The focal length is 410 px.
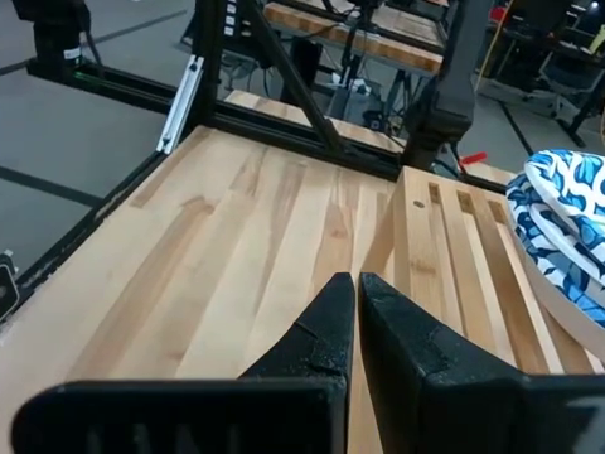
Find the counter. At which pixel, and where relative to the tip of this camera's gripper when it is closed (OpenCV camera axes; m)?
(226, 240), offset (-0.102, -0.003, 0.364)

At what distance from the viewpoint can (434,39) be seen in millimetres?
1786

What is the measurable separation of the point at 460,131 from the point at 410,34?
4.370 ft

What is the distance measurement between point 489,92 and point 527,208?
17.828 feet

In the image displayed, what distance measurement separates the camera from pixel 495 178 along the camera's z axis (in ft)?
2.568

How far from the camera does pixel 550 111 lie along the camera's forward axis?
4746 millimetres

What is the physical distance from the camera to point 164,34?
12.145 ft

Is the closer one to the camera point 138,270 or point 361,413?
point 361,413

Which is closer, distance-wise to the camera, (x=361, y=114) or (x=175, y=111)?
(x=175, y=111)

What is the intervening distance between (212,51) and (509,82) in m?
5.257

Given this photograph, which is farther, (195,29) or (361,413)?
(195,29)

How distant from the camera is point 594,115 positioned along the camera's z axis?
15.523ft

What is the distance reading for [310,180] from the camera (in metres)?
0.619

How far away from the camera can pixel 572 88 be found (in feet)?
15.164

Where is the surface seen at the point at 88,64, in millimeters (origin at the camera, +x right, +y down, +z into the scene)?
(-359, -273, 705)

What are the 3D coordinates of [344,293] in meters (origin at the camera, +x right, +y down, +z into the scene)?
(0.009, 0.015, 0.091)

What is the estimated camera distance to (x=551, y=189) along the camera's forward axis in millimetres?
202

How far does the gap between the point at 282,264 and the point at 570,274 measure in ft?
1.034
